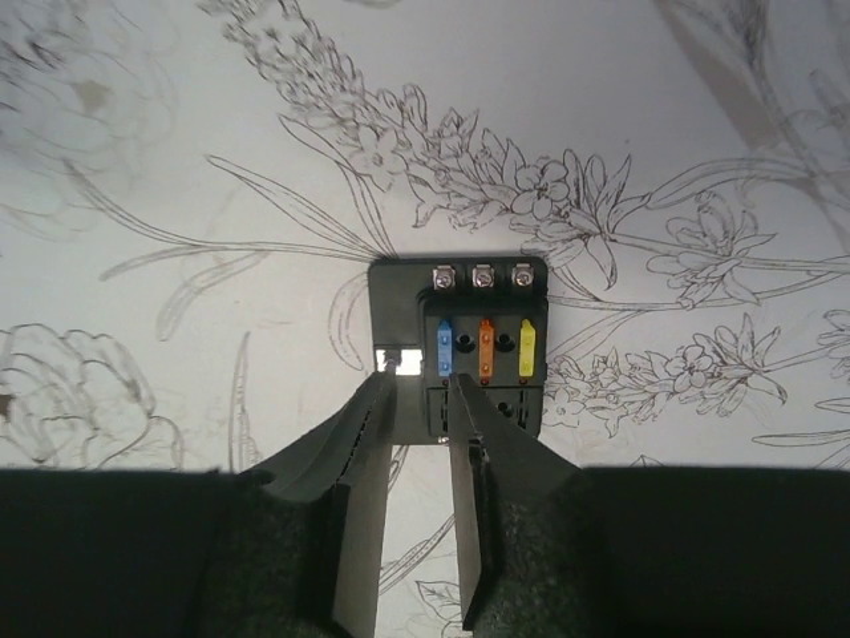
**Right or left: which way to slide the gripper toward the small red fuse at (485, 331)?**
right

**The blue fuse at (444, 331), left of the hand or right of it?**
right

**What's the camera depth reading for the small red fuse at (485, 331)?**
around 19 centimeters

